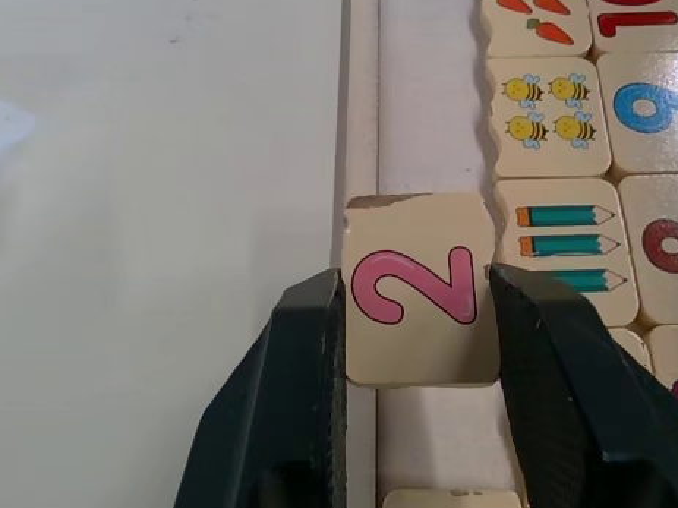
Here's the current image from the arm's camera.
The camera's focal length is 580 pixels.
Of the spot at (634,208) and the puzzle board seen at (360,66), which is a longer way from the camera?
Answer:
The puzzle board seen at (360,66).
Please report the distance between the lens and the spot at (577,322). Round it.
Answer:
7 cm.
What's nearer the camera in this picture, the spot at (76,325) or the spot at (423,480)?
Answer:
The spot at (423,480).
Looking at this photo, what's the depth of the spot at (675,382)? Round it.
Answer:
11 cm.
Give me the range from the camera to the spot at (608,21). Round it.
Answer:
15 cm.
